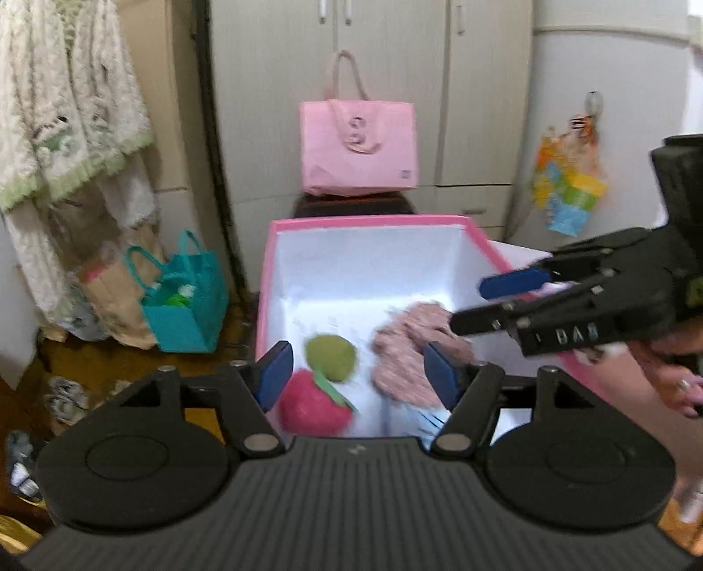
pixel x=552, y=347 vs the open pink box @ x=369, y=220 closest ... pixel x=552, y=347
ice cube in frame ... nope
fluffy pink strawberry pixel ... x=314, y=408
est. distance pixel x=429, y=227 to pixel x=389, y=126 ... 63 cm
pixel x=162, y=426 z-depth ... 6 cm
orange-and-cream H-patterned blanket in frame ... nope
